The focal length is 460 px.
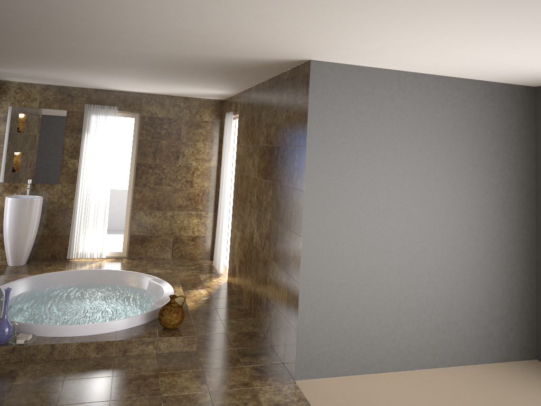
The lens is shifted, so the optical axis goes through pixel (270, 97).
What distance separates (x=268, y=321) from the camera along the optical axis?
423 cm

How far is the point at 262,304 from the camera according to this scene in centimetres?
445

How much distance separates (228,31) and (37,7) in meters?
1.16

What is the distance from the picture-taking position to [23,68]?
5245 millimetres

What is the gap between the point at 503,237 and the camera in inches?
164

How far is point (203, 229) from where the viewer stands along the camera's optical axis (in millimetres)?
7142

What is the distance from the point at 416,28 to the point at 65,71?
4.15 metres

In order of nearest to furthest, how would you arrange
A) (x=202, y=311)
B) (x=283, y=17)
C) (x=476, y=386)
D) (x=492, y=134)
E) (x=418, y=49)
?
1. (x=283, y=17)
2. (x=418, y=49)
3. (x=476, y=386)
4. (x=492, y=134)
5. (x=202, y=311)

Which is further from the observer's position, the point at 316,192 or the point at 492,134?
the point at 492,134

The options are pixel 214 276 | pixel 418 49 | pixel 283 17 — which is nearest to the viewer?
pixel 283 17

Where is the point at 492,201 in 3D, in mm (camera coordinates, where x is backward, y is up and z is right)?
(-4164, -941, 2021)

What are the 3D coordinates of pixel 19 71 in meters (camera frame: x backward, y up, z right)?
(-5.48, 0.32, -3.01)

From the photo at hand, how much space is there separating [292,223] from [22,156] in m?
4.58

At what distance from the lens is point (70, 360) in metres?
3.60

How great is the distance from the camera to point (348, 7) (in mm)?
2378

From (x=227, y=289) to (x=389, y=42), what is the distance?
3998 mm

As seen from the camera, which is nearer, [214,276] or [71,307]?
[71,307]

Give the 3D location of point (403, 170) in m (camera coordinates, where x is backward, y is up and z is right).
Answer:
(-3.93, -0.62, 1.15)

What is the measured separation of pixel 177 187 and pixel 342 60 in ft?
14.0

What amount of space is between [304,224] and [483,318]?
1.90 meters

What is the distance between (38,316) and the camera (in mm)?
4234

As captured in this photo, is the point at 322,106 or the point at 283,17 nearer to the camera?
the point at 283,17

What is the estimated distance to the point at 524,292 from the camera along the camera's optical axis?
4170 mm
